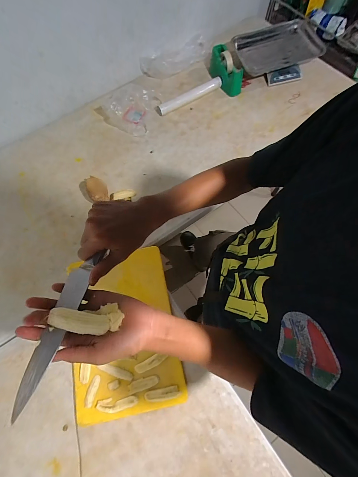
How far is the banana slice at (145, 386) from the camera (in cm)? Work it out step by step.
Opposite edges: (128, 389), (159, 379)
Physical span ≈ 8.8 cm
Span in the image = √((159 − 128)² + (389 − 379)²) = 33 px
Focal length ≈ 230 px
Distance = focal length × physical span ÷ span in the image = 230 × 8.8 ÷ 33 = 61.3 cm
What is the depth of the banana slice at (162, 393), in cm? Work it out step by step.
Opposite edges: (144, 398), (179, 391)
Physical span ≈ 9.8 cm
Span in the image = √((179 − 144)² + (398 − 391)²) = 36 px
Distance = focal length × physical span ÷ span in the image = 230 × 9.8 ÷ 36 = 62.6 cm
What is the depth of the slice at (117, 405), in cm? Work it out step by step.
Opposite edges: (96, 408), (137, 402)
Physical span ≈ 11.4 cm
Span in the image = √((137 − 96)² + (408 − 402)²) = 41 px
Distance = focal length × physical span ÷ span in the image = 230 × 11.4 ÷ 41 = 64.0 cm
